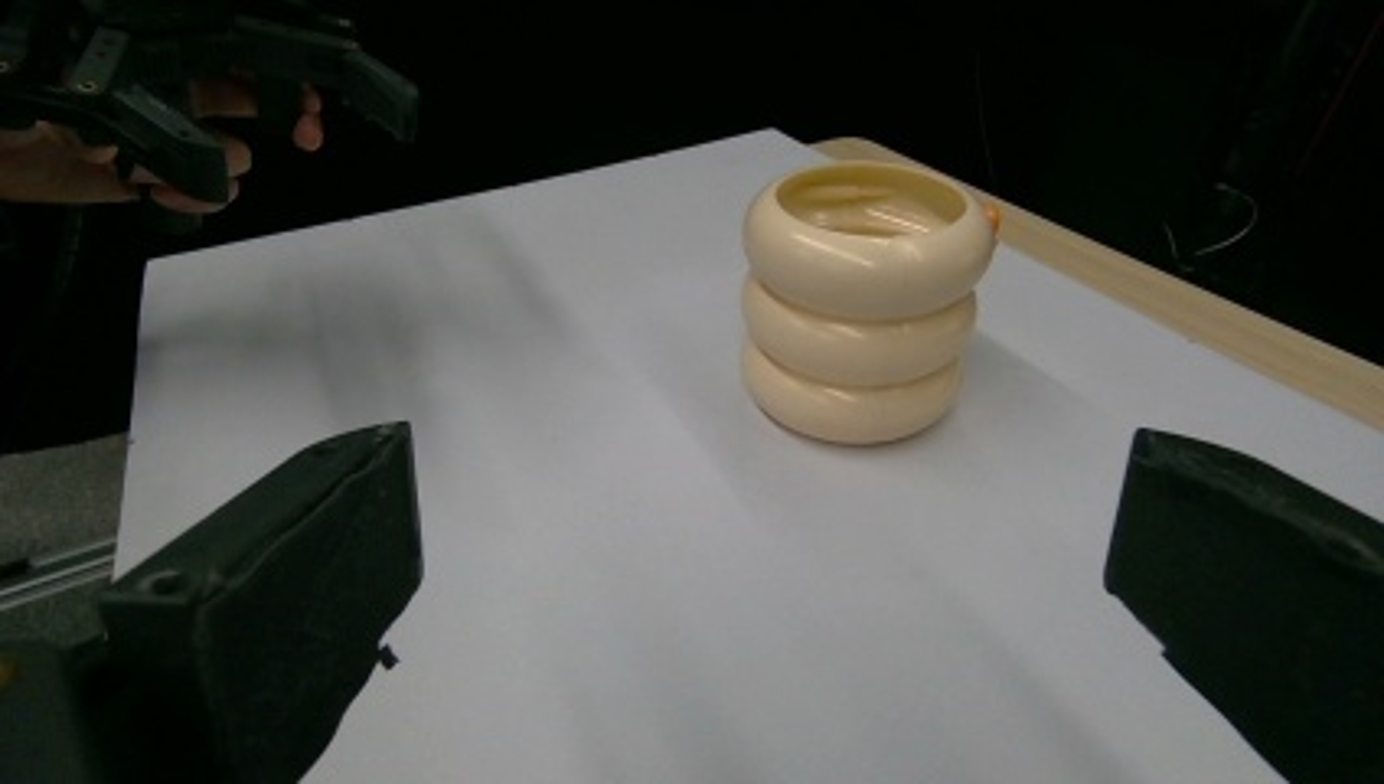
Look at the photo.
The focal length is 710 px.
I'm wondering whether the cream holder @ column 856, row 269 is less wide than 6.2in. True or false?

True

